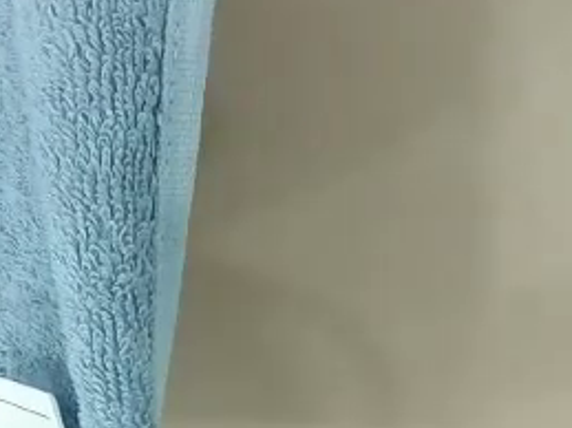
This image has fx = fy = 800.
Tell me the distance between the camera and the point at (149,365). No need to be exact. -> 0.13m
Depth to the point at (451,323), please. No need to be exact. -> 0.23m
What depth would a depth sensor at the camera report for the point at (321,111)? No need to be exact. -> 0.21m
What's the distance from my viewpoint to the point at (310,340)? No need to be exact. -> 0.23m
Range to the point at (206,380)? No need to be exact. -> 0.23m
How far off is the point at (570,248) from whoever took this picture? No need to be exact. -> 0.22m
